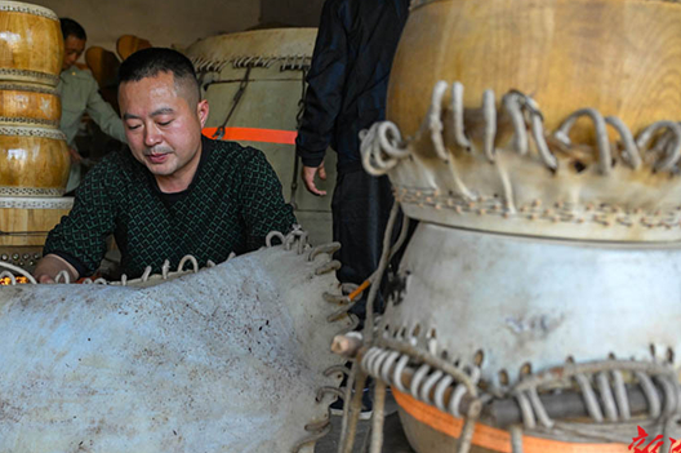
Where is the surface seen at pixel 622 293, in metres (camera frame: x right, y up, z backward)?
(0.33, -0.08, -0.79)

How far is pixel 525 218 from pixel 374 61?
1.82 metres

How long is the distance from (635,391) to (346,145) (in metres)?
1.96

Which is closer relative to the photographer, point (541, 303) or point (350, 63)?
point (541, 303)

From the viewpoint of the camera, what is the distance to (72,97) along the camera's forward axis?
163 inches

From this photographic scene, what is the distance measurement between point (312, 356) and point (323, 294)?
127mm

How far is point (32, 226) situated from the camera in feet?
7.50

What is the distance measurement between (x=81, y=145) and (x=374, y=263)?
12.4ft

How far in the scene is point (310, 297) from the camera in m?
1.38

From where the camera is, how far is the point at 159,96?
1.73 m

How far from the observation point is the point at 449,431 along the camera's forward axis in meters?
0.88

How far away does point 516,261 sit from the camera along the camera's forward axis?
0.81m

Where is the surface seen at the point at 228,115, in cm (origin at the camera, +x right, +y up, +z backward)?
(-59, 58, -353)

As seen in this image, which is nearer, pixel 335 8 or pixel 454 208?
pixel 454 208

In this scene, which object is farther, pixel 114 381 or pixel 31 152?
pixel 31 152

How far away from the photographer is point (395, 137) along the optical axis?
35.6 inches

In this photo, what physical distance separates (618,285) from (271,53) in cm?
289

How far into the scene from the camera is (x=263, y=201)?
1881mm

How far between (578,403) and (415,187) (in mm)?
341

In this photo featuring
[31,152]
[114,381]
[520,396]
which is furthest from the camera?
[31,152]

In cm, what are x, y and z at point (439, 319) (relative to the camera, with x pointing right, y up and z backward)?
(13, -12, -85)

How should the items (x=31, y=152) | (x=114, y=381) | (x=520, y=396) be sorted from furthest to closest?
1. (x=31, y=152)
2. (x=114, y=381)
3. (x=520, y=396)

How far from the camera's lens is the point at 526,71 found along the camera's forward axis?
0.77 m
